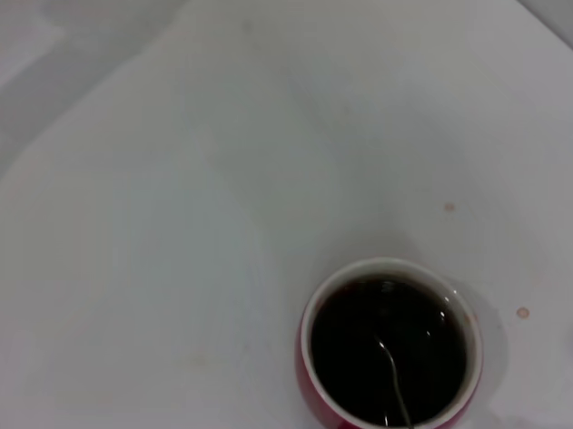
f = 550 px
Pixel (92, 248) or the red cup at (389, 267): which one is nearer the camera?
the red cup at (389, 267)
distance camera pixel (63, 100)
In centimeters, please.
41.4 cm
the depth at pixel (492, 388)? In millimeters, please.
309 mm
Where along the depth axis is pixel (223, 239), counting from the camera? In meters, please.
0.358 m
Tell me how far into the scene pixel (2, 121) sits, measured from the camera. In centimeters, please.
41.2 cm
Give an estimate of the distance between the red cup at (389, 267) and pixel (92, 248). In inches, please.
7.7 in
